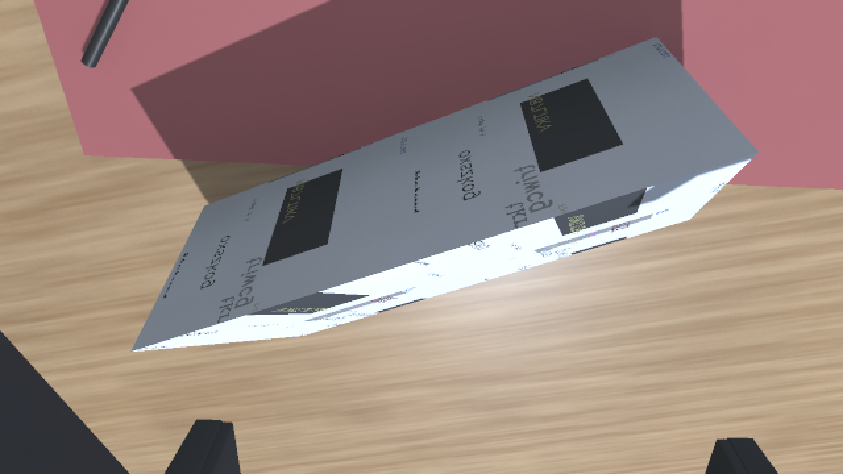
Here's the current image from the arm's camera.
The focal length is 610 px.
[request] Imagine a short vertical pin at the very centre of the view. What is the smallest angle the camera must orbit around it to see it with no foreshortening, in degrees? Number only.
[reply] 53
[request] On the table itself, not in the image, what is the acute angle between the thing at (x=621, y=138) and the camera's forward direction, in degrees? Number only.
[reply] 67
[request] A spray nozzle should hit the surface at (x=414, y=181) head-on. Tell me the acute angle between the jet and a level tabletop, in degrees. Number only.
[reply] 0
